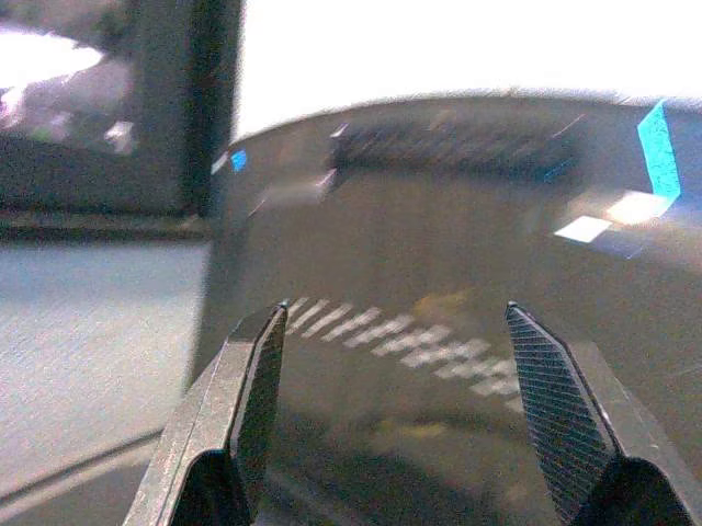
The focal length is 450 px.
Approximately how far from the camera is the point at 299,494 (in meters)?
0.30

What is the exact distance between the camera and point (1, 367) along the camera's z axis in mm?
412

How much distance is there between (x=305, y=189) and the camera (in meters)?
0.33

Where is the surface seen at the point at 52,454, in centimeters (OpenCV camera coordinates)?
(-30.4, 20.0, 45.1)

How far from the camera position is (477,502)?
23.6cm

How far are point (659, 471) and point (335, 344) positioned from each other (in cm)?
23.6

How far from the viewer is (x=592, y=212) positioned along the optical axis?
8.50 inches

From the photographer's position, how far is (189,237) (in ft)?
1.74

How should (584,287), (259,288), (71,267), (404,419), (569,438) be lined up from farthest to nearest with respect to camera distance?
(71,267)
(259,288)
(404,419)
(584,287)
(569,438)

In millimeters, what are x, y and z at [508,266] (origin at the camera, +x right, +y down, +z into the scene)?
(83, 5, 235)

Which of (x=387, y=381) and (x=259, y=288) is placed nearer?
(x=387, y=381)

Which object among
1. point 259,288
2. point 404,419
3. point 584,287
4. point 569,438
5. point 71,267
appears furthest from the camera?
point 71,267

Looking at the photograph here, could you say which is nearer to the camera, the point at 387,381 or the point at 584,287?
the point at 584,287

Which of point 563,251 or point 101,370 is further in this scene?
point 101,370

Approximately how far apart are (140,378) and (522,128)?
1.580ft

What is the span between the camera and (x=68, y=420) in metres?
0.46

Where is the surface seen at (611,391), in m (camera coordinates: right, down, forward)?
(0.044, 0.023, 0.075)

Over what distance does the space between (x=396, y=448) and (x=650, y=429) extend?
216 millimetres

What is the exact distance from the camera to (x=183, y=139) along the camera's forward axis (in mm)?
498

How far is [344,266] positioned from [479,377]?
4.30 inches

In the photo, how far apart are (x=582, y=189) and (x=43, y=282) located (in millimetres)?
465

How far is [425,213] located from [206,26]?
373mm

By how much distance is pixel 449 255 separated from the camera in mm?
253
